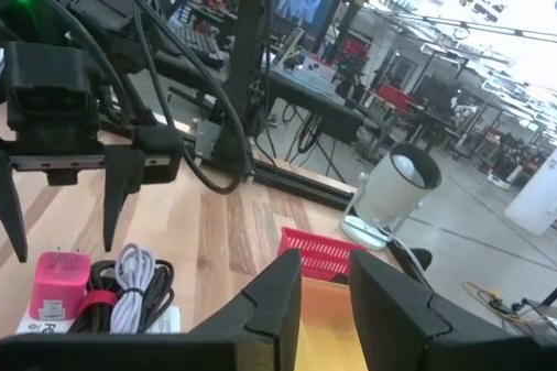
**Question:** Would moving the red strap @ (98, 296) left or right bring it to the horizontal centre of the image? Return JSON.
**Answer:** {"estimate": "right"}

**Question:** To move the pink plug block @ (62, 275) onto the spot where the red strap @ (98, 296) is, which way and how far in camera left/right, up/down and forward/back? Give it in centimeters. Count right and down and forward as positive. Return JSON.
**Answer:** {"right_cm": 2.0, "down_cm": 1.8, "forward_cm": 1.2}

